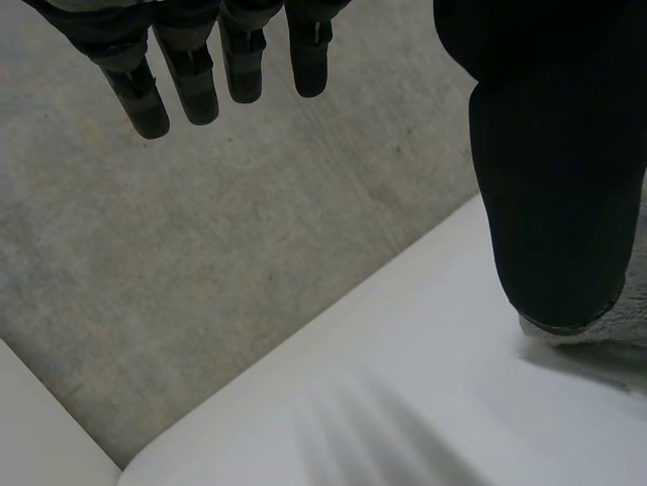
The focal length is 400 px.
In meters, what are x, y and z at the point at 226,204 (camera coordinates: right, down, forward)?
(-0.155, -0.067, 0.633)

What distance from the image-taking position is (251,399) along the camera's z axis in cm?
53.8

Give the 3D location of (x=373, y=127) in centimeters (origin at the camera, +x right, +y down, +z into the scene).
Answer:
(8.4, -20.5, 68.3)

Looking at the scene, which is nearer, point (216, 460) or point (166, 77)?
point (216, 460)

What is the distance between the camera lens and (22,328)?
57.7cm

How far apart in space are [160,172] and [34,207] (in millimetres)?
182

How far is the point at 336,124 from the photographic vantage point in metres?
0.667

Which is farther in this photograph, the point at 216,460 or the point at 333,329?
the point at 333,329

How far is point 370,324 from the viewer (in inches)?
20.46

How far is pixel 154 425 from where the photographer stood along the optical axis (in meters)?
0.625

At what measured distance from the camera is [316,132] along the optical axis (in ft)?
2.167

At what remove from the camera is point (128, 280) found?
0.606 metres

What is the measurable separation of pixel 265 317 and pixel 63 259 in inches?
12.39

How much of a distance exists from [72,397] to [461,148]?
2.508ft

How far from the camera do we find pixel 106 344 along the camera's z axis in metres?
0.603

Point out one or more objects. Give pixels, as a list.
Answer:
- white table (424, 394)

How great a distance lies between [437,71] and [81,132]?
0.591m

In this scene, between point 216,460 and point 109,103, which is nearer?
point 216,460
